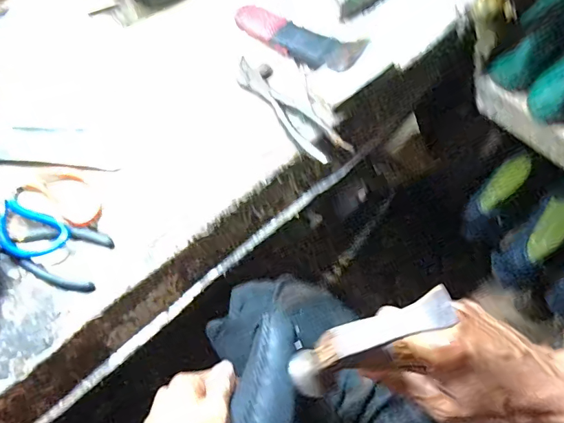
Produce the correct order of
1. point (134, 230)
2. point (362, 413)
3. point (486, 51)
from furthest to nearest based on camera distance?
point (486, 51), point (134, 230), point (362, 413)

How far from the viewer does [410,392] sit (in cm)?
32.5

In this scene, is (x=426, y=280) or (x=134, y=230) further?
(x=426, y=280)

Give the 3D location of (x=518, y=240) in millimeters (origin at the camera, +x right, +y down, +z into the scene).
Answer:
(413, 51, 777)

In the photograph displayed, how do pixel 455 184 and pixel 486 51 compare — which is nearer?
pixel 486 51

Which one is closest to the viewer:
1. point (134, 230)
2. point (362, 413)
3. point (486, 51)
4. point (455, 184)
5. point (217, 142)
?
point (362, 413)

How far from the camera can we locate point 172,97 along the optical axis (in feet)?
1.858

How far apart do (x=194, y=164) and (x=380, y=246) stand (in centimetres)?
66.4

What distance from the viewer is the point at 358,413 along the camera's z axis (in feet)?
1.251

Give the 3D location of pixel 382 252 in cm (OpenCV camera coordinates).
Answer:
(24.3, 10.1, 106.6)

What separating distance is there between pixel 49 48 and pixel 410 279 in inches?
33.44

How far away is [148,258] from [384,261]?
72.1cm

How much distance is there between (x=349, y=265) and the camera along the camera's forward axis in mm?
1032

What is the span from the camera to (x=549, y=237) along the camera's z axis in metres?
0.713

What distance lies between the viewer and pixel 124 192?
497 mm

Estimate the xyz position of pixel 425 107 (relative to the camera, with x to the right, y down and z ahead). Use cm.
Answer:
(32.0, -23.1, 100.1)

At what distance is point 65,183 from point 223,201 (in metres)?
0.177

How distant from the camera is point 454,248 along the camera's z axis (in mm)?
1011

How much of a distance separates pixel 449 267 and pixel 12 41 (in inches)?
36.38

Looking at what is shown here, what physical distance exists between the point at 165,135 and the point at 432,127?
67.7 cm

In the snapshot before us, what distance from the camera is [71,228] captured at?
1.517 ft

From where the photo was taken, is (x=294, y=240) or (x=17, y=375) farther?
(x=294, y=240)

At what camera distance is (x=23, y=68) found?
1.899 feet
